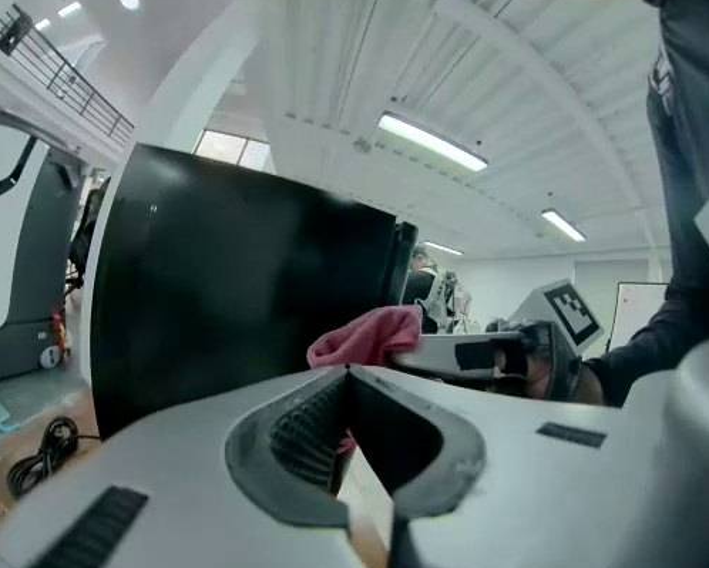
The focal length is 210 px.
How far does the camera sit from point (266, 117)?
1.950m

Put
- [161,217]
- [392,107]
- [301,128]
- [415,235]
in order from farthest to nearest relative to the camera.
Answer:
[301,128], [392,107], [415,235], [161,217]

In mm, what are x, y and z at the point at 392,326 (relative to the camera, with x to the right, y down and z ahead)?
(27, 31, 153)

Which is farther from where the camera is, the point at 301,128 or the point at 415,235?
the point at 301,128

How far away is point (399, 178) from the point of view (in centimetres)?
319.7

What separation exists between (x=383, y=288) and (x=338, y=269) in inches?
2.49

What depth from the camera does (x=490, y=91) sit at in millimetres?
1245

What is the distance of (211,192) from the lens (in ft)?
0.644

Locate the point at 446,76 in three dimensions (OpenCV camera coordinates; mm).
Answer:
(800, -1705, 1246)

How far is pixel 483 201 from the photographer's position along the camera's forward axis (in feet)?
9.956

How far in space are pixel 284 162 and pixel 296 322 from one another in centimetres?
372.4

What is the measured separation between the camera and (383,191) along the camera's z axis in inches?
150.36

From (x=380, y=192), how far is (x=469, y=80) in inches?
107.11

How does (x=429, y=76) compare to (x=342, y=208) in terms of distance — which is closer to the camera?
(x=342, y=208)

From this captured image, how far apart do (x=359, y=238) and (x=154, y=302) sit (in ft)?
0.837

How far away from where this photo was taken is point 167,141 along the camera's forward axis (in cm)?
63.1

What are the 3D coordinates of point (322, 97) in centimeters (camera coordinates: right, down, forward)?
(-33.1, -201.2, 181.5)

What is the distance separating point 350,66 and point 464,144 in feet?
4.945

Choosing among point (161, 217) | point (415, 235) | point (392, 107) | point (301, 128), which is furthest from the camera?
point (301, 128)

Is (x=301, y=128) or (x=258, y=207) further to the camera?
(x=301, y=128)

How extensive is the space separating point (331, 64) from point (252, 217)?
2225mm

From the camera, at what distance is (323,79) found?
5.075 ft

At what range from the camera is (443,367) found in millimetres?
139
